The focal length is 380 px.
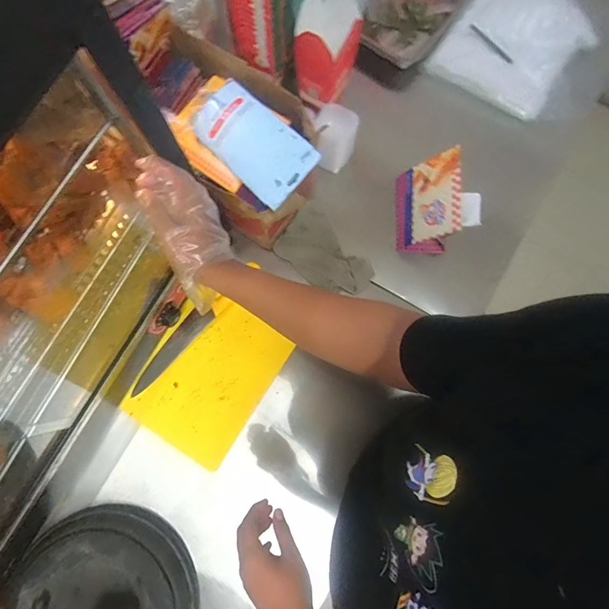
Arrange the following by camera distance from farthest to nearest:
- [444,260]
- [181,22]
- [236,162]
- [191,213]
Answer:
1. [444,260]
2. [181,22]
3. [236,162]
4. [191,213]

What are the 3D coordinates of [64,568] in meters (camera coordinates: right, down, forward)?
(-0.433, 0.475, 0.679)

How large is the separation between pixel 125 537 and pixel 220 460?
0.210 m

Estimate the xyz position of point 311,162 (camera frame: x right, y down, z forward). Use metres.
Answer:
(0.010, -0.219, 0.583)

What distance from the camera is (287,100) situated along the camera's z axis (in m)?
0.657

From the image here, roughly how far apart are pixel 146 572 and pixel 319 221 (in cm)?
75.3

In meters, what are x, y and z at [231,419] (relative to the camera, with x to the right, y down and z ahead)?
(-0.148, 0.235, 0.766)

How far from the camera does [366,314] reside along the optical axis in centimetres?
46.9

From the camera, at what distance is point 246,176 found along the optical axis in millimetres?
605

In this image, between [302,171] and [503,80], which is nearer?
[302,171]

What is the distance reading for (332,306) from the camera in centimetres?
47.5

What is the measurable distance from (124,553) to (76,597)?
0.101 metres

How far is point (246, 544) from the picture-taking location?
1.572 feet

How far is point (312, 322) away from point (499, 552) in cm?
34.6

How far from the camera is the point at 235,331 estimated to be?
784mm

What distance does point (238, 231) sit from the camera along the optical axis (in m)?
0.815

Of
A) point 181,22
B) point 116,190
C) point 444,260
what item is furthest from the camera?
point 444,260

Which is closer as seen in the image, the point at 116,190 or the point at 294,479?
the point at 116,190

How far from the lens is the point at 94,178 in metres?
0.523

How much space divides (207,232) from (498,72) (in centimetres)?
87.5

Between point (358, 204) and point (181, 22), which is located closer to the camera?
point (181, 22)

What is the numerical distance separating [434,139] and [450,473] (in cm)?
105.1

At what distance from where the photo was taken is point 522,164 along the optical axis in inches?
40.83
